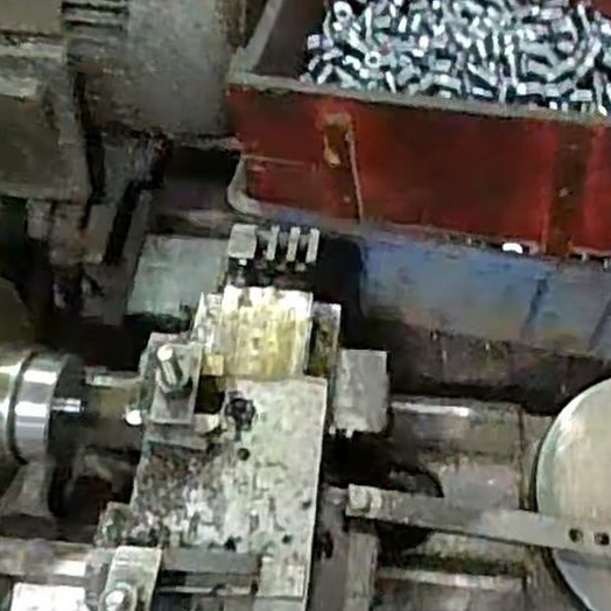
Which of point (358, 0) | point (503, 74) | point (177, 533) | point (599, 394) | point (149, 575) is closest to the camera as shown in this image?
point (149, 575)

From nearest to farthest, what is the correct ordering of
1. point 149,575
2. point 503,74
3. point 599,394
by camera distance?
point 149,575
point 599,394
point 503,74

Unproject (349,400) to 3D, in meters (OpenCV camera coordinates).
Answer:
(0.032, 0.069, 0.625)

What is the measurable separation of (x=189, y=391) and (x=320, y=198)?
0.754 feet

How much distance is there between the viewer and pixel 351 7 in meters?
0.770

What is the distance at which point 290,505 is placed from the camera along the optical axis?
1.732 ft

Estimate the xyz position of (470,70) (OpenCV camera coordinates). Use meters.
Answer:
(0.136, -0.194, 0.678)

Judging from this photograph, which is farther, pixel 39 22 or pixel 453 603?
pixel 39 22

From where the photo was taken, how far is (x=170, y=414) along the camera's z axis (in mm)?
524

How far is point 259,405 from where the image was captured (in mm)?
561

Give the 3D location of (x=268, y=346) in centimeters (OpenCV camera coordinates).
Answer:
(-2.7, 3.0, 63.1)

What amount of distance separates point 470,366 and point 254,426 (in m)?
0.296

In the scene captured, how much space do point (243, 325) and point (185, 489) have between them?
0.146 metres

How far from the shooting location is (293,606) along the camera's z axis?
1.628 feet

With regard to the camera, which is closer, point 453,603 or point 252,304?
point 453,603

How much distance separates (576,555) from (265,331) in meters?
0.267

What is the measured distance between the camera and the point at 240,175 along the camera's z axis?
0.719 meters

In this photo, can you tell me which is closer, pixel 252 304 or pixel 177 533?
pixel 177 533

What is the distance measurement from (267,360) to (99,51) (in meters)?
0.288

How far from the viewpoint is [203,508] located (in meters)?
0.529

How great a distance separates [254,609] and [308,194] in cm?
32.9

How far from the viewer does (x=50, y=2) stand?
669mm

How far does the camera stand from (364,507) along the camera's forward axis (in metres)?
0.574
